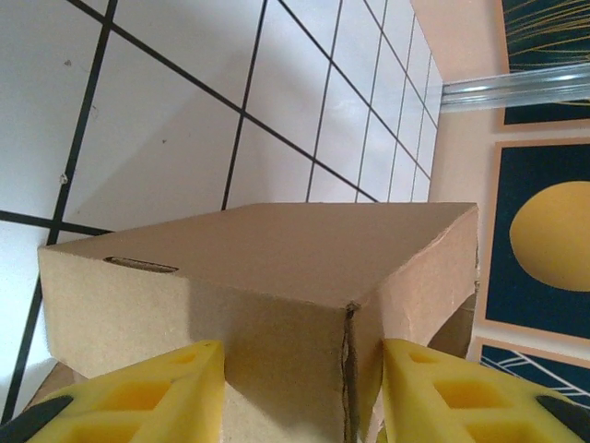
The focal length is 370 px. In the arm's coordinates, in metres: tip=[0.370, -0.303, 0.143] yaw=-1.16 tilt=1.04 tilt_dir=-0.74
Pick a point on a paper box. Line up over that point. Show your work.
Paper box: pixel (277, 268)
Where the gripper would land: (298, 356)
Offset right in the picture ≈ 0.012 m, after correcting for the viewing angle (in raw pixels, the point is left of the landing spot)
Offset up in the picture ≈ 0.019 m
Picture right, in the arm's axes = (cos(yaw), sin(yaw)) = (cos(-1.16), sin(-1.16)) = (0.399, -0.917)
Picture up, in the arm's axes = (-sin(yaw), cos(yaw)) = (0.917, 0.399)
Move = offset right × picture right + offset up × picture up = 0.012 × (0.399, -0.917) + 0.019 × (0.917, 0.399) = (0.022, -0.003) m
Goal = tip + move = (0.370, -0.303) + (0.022, -0.003) = (0.392, -0.306) m
Distance to move = √(0.022² + (-0.003)²) = 0.022 m
Lined up before moving (within 0.02 m)? 0.022 ≥ 0.02, so no
